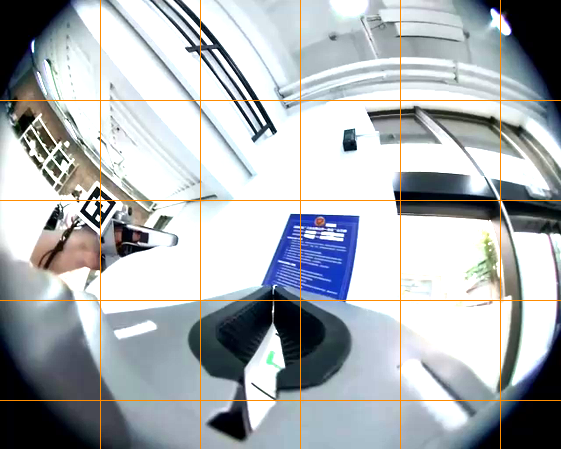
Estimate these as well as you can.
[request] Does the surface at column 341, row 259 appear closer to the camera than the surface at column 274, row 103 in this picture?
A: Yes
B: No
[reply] A
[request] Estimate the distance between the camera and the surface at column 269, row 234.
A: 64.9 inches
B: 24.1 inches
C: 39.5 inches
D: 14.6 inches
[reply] B
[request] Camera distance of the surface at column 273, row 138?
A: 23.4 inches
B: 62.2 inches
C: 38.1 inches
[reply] B
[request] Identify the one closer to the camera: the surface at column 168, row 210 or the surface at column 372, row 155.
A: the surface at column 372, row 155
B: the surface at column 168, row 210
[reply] A
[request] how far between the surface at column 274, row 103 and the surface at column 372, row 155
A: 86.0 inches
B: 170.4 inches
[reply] A
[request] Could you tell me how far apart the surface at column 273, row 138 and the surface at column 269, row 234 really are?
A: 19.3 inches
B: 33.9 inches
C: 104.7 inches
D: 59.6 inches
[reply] D
